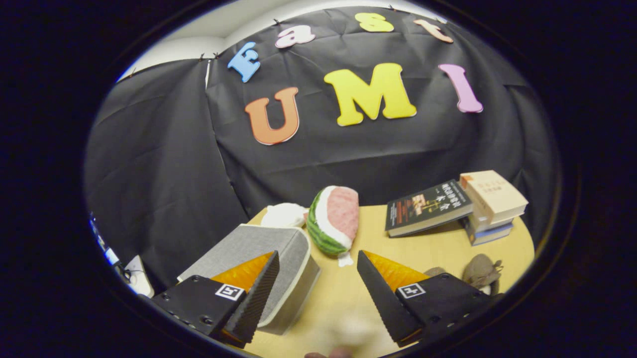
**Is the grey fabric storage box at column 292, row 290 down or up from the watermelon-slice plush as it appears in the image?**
down

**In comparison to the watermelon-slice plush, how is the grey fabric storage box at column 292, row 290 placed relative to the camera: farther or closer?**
closer

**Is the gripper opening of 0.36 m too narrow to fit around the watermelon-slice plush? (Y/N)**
N

